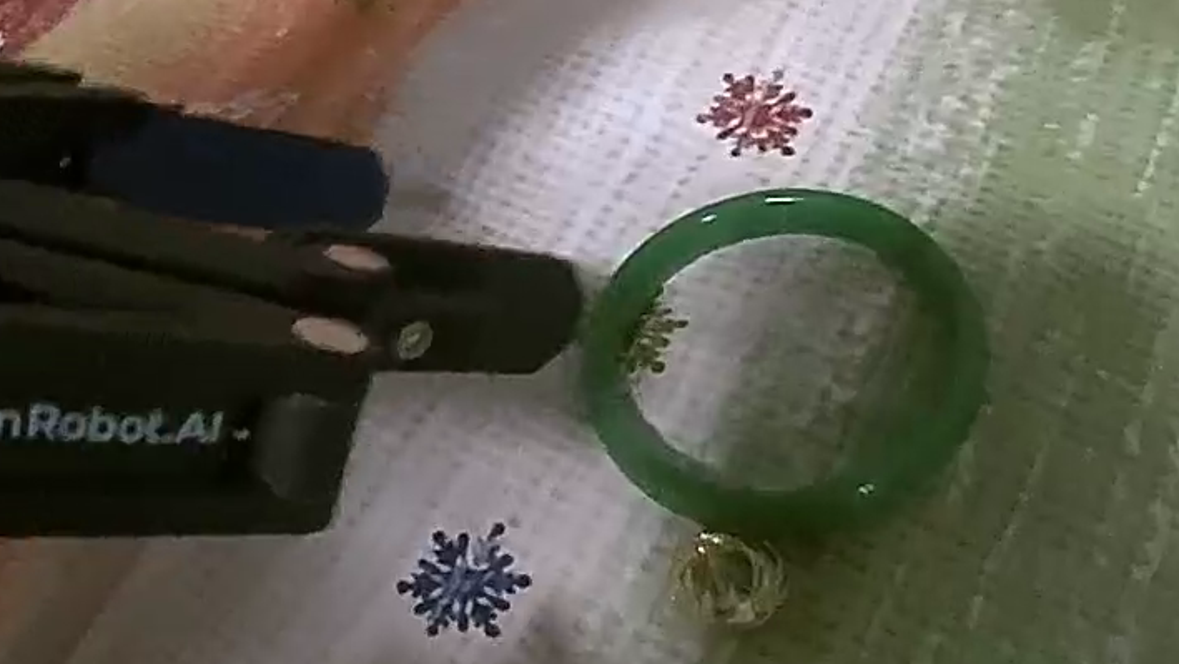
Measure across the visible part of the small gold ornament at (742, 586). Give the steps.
Actual span ~ 2.0 cm
Opposite edges: (674, 562), (784, 601)
Span in the image = sqrt((784 - 674)**2 + (601 - 562)**2) = 117 px
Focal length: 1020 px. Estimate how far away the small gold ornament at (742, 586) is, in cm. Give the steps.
Depth = focal length * actual span / span in the image = 1020 * 2.0 / 117 = 17.4 cm
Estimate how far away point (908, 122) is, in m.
0.21
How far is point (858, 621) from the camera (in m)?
0.17
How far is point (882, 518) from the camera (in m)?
0.17
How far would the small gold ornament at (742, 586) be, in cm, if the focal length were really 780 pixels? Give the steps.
Depth = focal length * actual span / span in the image = 780 * 2.0 / 117 = 13.3 cm
